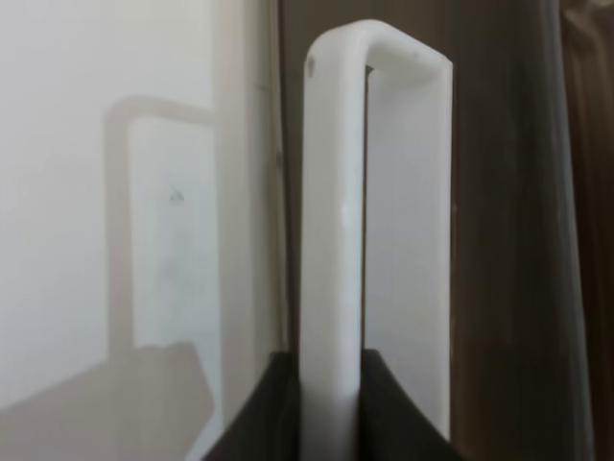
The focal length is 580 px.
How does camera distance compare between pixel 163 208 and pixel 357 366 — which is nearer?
pixel 357 366

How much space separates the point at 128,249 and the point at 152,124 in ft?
0.105

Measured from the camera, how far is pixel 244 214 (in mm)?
167

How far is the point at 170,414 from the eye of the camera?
5.83 inches

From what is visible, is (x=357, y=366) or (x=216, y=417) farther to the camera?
(x=216, y=417)

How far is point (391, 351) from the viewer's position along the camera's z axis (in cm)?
14.0

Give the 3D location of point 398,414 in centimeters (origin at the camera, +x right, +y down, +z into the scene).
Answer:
(1.4, 2.8, 9.0)

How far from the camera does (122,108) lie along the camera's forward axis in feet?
0.468

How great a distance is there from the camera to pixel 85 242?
5.32 inches

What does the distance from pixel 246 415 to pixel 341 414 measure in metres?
0.016

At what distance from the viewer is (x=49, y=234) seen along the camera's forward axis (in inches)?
5.11

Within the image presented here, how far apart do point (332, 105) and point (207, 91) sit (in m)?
0.071

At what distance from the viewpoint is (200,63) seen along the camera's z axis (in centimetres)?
15.9

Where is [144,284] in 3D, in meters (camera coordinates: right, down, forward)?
(-0.040, 0.013, 0.144)

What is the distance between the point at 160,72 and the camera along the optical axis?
0.494ft

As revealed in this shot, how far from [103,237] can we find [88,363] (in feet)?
0.095

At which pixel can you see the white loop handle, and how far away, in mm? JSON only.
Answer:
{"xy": [332, 241], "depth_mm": 98}
